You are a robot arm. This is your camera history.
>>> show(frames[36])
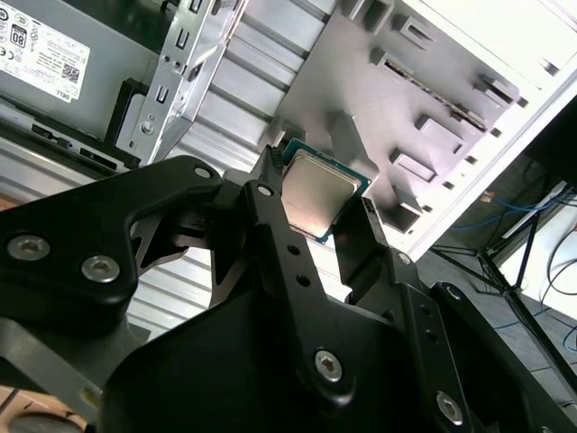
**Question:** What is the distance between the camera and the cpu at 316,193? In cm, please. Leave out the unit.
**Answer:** 15.1

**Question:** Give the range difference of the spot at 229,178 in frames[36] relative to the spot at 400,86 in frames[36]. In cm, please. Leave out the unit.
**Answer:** -26.1

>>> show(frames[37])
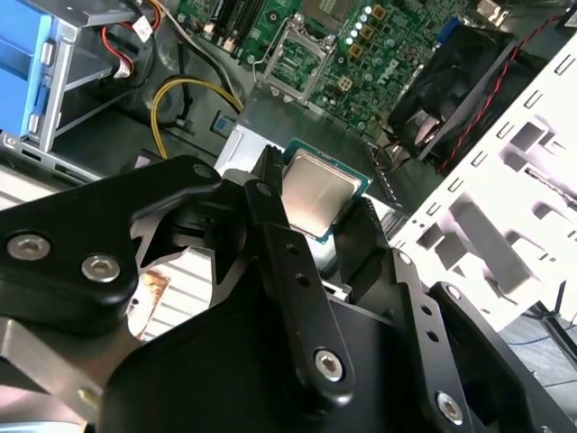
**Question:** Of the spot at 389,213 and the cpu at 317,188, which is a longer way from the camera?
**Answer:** spot at 389,213

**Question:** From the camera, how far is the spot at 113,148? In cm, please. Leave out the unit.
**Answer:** 30.9

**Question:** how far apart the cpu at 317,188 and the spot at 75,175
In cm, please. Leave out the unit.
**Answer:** 19.6

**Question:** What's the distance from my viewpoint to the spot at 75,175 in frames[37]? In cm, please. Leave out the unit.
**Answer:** 25.2

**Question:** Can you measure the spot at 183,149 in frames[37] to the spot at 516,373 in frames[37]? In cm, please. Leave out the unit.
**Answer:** 36.3

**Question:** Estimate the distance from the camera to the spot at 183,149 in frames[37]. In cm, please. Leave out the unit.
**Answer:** 38.9

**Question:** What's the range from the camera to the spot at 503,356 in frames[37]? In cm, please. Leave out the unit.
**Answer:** 9.2

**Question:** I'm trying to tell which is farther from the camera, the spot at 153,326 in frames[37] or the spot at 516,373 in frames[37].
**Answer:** spot at 153,326 in frames[37]

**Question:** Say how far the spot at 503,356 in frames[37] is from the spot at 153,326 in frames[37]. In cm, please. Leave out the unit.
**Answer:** 57.2

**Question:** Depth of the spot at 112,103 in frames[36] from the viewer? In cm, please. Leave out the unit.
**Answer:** 24.6

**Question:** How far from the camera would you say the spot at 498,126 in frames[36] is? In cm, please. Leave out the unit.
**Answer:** 40.8

